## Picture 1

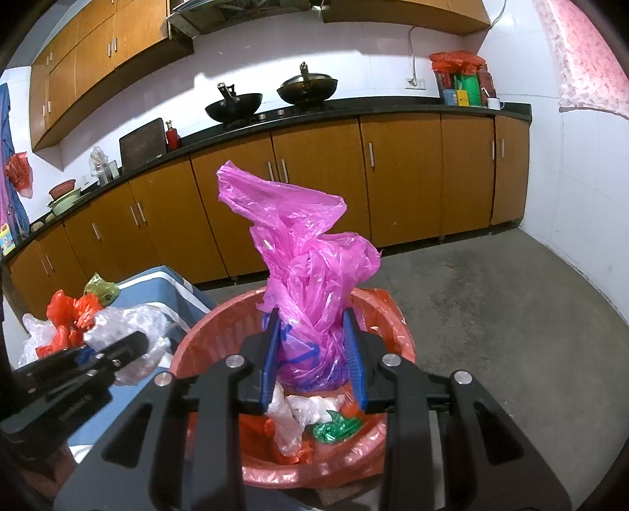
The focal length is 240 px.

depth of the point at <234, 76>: 1.160 m
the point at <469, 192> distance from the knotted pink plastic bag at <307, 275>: 1.314 m
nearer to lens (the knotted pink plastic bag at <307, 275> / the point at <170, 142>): The knotted pink plastic bag at <307, 275>
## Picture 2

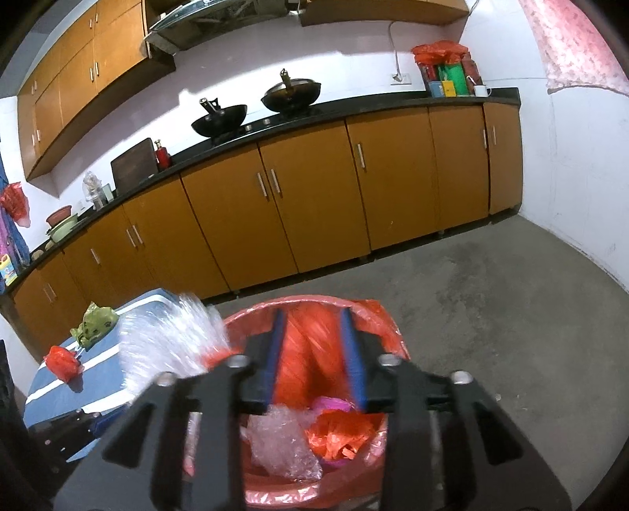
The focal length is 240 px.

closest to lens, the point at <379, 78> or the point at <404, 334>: The point at <404, 334>
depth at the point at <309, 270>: 1.241 m
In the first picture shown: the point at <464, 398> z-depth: 0.053 m
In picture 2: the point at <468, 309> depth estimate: 0.785 m
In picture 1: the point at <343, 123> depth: 0.897 m
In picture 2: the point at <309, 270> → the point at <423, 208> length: 0.666 m
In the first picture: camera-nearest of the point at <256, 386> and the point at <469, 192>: The point at <256, 386>
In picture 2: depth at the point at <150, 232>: 1.005 m
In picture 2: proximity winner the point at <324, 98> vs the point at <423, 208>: The point at <423, 208>
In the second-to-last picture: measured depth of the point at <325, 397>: 0.379 m
